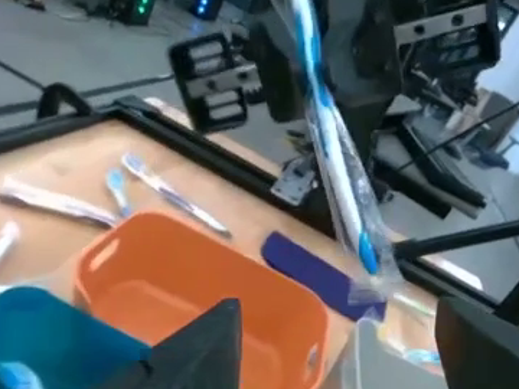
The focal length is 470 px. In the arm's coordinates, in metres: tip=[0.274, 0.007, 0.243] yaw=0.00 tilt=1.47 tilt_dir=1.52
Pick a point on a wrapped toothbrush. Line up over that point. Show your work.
Wrapped toothbrush: at (330, 127)
Where the gripper would land: below the picture
Gap right in the picture ≈ -0.004 m
Gap up in the picture ≈ 0.104 m
Picture right, in the arm's axes = (cos(yaw), sin(yaw)) = (cos(0.00), sin(0.00)) = (1.000, 0.000)
Picture up, in the arm's axes = (-sin(yaw), cos(yaw)) = (0.000, 1.000)
Move = gap right · picture right + gap up · picture up = -0.004 · (1.000, 0.000) + 0.104 · (0.000, 1.000) = (-0.004, 0.104) m
Goal = tip + move = (0.274, 0.007) + (-0.004, 0.104) = (0.270, 0.111) m
Length of the move = √((-0.004)² + 0.104²) = 0.104 m
Lined up to begin with (within 0.02 m)? 0.104 ≥ 0.02, so no
